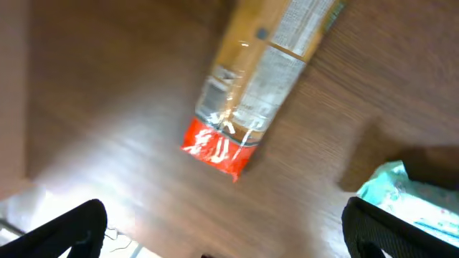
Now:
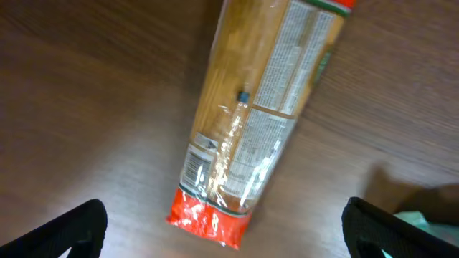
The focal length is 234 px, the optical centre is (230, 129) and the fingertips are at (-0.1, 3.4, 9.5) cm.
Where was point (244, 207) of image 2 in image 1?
[249, 138]
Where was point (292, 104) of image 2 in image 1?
[303, 47]
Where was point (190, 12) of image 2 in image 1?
out of view
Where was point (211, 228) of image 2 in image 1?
[216, 155]
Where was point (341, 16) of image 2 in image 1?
out of view
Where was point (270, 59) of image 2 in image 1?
[289, 1]
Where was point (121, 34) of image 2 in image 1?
out of view
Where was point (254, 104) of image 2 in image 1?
[270, 41]
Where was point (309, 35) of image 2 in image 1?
out of view
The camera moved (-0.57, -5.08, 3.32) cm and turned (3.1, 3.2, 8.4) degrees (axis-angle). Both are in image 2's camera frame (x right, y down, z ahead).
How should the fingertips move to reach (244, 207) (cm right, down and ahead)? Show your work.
Same point in image 1: (249, 138)
Lens distortion: small
Corrected for the turn = (249, 138) rotated by (-3.1, -3.2, -8.4) degrees = (238, 149)
Shift in y = 149 − 207 = -58 px
Pixels from centre = 149 − 129 = 20 px
Depth = (focal length × move down − pixels from centre × move ahead) / shift = (234 × (-5.08) − 20 × 3.32) / (-58) = (-1188.72 − 66.4) / (-58) = -1255.12 / (-58) = 21.6 cm
Right of the camera = (x − centre x) × depth / focal length = (244 − 230) × 21.6 / 234 = 1.3 cm
Down from the camera = (y − centre y) × depth / focal length = (207 − 129) × 21.6 / 234 = 7.2 cm
Offset = (right, down, depth) − fingertips = (1.3, 7.2, 21.6) − (-0.1, 3.4, 9.5) = (1.4, 3.8, 12.1) cm
Is that point where the fingertips would close? no
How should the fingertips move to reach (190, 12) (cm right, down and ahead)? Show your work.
Same point in image 1: out of view, so can't triangulate
Estimated depth ≈ 19.5 cm
Right of the camera ≈ -3.3 cm
Down from the camera ≈ -9.9 cm
Offset = (right, down, depth) − fingertips = (-3.3, -9.9, 19.5) − (-0.1, 3.4, 9.5) = (-3.2, -13.3, 10.0) cm
Is that point where the fingertips would close? no
